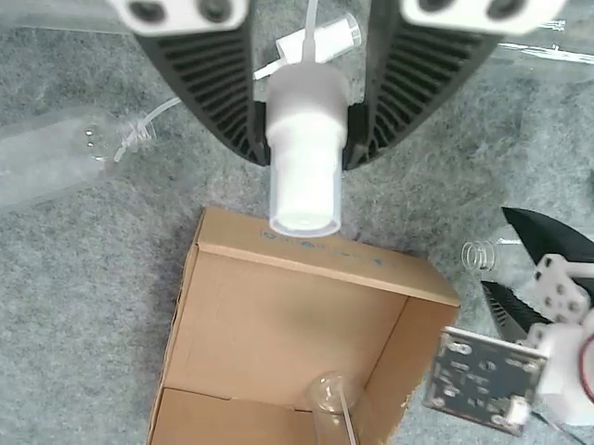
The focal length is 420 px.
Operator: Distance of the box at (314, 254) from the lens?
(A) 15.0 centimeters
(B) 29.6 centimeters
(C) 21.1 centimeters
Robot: B
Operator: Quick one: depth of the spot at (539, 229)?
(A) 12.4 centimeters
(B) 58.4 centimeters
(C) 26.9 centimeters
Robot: C
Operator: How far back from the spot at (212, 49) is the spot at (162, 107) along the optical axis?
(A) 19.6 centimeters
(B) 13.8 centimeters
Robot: A
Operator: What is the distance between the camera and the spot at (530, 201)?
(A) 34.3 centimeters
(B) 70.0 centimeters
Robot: A
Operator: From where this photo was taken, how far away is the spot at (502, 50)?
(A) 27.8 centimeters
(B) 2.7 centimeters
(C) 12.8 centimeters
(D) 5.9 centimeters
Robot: A
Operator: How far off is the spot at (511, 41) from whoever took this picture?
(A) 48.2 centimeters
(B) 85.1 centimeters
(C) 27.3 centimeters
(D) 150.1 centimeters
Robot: C
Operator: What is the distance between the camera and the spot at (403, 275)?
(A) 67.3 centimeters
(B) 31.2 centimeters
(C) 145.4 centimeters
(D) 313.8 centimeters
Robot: B
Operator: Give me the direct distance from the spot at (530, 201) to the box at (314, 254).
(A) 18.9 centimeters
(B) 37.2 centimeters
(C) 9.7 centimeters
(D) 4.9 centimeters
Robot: A
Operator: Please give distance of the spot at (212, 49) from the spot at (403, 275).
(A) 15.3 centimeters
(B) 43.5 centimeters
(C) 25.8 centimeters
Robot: C
